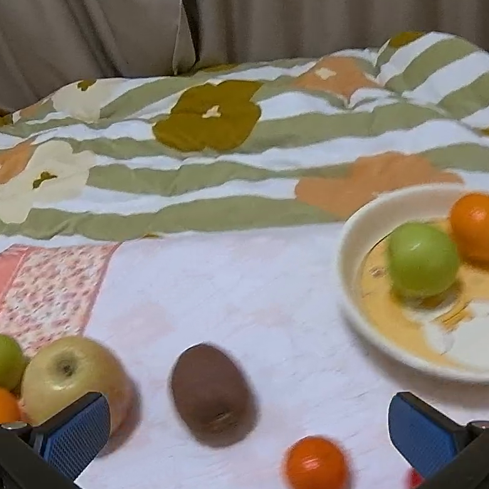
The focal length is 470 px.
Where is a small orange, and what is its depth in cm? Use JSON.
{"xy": [484, 225], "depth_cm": 31.8}
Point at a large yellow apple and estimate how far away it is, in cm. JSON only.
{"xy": [73, 367], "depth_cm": 27.3}
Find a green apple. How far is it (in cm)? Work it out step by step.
Position in the image: (421, 253)
Edge pixels: (423, 223), (423, 297)
Size in the image = 297 − 223 = 74 px
True size ≈ 5.1 cm
Distance from the camera = focal length × true size ÷ size in the image = 470 × 5.1 ÷ 74 = 32.4 cm
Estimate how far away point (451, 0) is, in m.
1.09
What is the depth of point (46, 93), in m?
1.36
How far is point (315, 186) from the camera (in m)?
0.76
